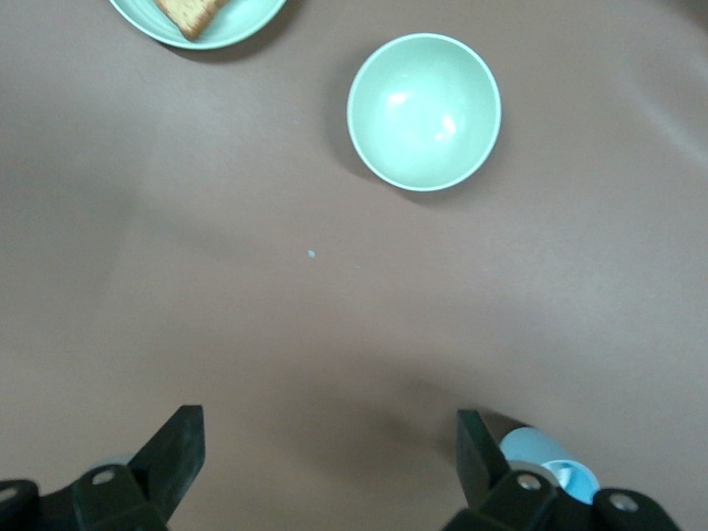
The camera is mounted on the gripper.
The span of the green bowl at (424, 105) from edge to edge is 134 mm.
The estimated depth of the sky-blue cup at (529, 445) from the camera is 435 mm.
